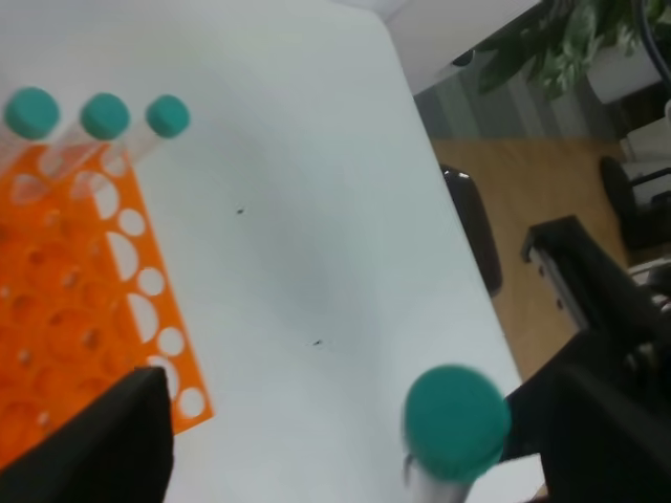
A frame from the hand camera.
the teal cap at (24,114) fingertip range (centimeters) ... 18.7
